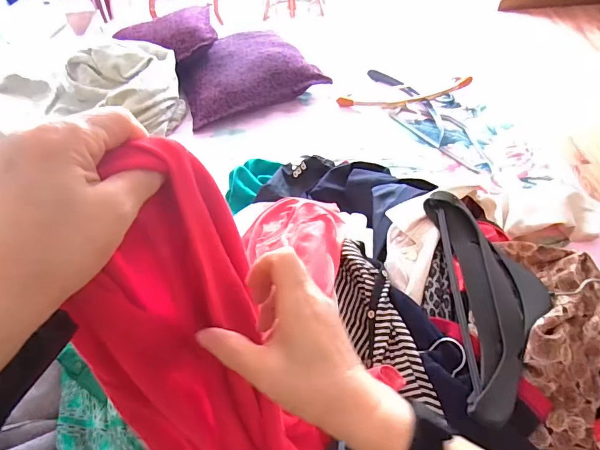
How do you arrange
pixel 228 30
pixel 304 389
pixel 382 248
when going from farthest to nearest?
pixel 228 30 → pixel 382 248 → pixel 304 389

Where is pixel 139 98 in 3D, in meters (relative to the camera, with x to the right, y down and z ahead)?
(-0.452, -0.356, 1.128)

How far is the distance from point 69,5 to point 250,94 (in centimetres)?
145.8

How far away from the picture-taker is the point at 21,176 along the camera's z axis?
0.166 meters

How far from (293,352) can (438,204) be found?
57.9 cm

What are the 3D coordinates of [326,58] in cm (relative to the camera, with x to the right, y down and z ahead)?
(16.5, -105.1, 259.5)

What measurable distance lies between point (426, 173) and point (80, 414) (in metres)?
0.900

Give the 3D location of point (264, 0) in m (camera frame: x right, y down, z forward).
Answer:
(-0.224, -1.418, 2.553)

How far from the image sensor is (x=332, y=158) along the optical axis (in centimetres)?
111.8

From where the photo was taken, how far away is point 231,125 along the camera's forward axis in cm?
124.0

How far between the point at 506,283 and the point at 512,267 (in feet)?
0.114

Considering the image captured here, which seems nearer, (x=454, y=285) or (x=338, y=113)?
(x=454, y=285)

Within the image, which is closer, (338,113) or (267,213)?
(267,213)

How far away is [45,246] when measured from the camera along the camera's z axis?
0.160 metres

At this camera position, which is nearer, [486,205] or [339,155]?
[486,205]

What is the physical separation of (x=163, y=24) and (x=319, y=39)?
4.769 feet

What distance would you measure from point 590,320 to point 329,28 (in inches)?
92.42

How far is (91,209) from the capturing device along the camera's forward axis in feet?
0.571

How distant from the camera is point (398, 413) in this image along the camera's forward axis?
265mm

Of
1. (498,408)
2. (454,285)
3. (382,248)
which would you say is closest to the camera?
(498,408)

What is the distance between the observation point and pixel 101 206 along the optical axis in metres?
0.177

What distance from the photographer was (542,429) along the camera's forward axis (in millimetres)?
603

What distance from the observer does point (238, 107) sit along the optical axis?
4.058 ft
